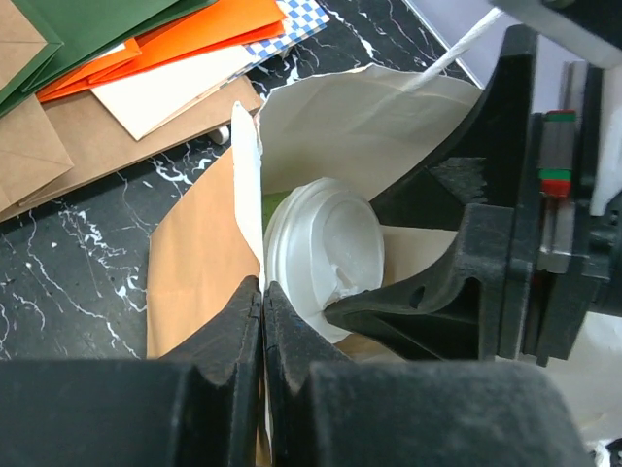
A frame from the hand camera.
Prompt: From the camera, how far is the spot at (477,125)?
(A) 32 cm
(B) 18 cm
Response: B

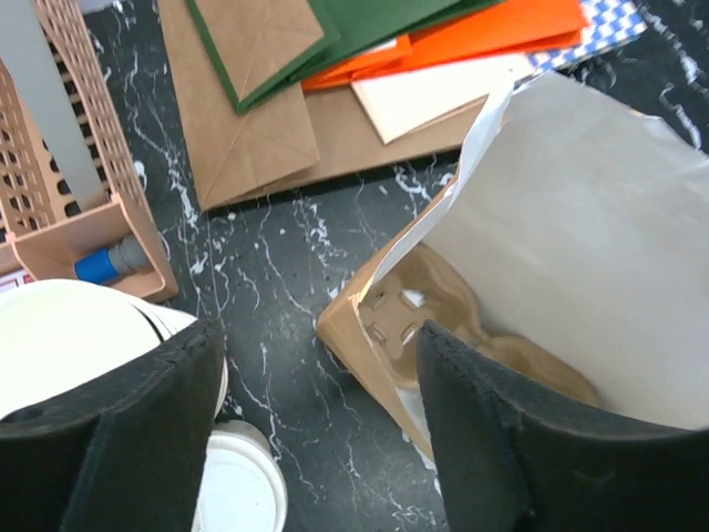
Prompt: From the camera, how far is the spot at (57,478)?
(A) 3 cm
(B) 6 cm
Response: B

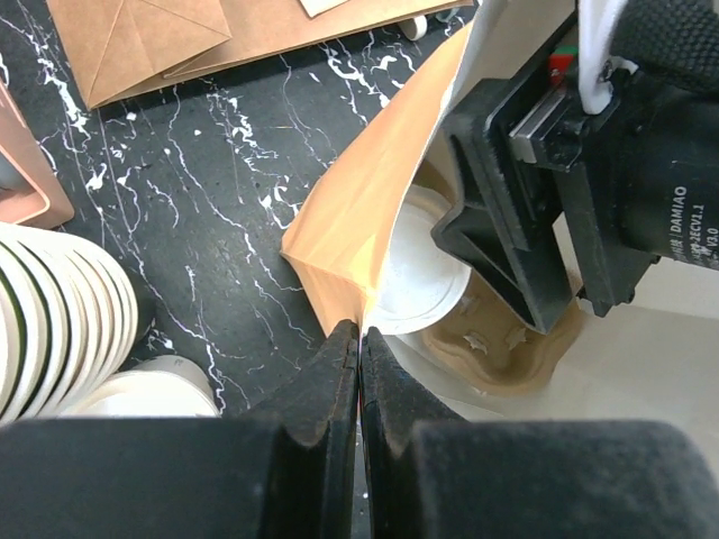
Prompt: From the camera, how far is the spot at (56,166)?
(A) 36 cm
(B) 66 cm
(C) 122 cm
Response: A

